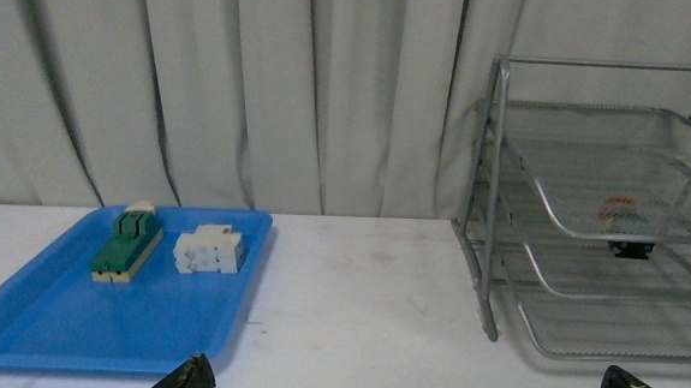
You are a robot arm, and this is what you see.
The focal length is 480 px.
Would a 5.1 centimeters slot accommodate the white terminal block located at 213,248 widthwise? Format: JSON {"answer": false}
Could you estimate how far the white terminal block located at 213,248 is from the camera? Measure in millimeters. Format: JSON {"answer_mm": 590}
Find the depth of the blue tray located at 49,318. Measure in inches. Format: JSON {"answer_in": 20.3}
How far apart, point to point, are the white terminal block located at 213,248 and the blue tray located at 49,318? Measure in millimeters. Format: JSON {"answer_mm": 190}
